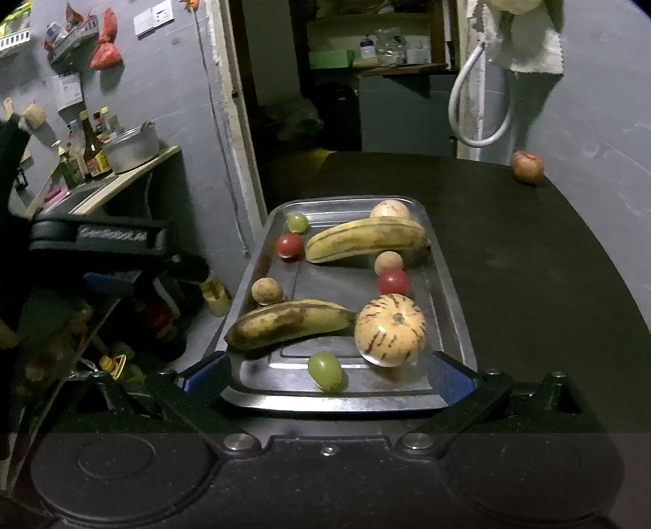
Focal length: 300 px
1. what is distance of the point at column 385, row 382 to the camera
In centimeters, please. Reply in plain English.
Judging by eye, the point at column 385, row 382 is 22.2 centimetres from the camera.
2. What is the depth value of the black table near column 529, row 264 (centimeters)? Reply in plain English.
The black table near column 529, row 264 is at a depth of 30.7 centimetres.
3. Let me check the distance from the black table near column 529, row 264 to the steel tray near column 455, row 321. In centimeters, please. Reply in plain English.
The distance from the black table near column 529, row 264 to the steel tray near column 455, row 321 is 15.6 centimetres.
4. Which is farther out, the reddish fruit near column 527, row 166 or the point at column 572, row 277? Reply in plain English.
Of the reddish fruit near column 527, row 166 and the point at column 572, row 277, the more remote from the camera is the reddish fruit near column 527, row 166.
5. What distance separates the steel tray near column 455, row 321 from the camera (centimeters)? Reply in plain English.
The distance between the lens and the steel tray near column 455, row 321 is 24.0 centimetres.
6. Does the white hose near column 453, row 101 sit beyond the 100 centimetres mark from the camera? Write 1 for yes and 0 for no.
0
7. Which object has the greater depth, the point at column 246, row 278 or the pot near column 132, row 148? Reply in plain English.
Of the point at column 246, row 278 and the pot near column 132, row 148, the one with the larger depth is the pot near column 132, row 148.
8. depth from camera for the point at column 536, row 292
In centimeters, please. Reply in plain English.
Looking through the camera, the point at column 536, row 292 is about 27.3 centimetres away.
